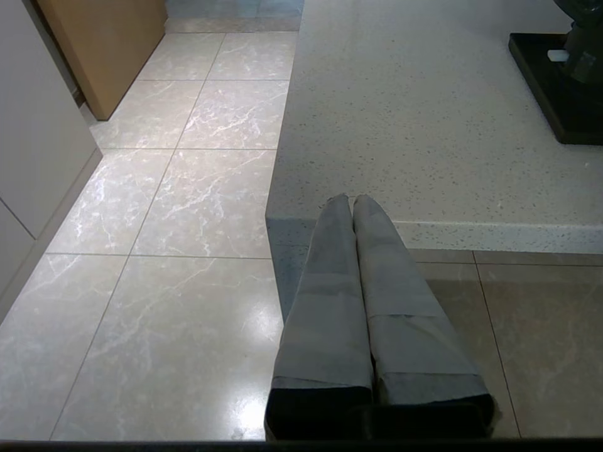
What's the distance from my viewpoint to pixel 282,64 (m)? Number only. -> 2.33
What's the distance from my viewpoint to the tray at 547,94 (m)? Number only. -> 0.47
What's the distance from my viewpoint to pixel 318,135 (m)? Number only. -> 0.46
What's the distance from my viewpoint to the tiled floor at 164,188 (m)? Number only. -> 1.68
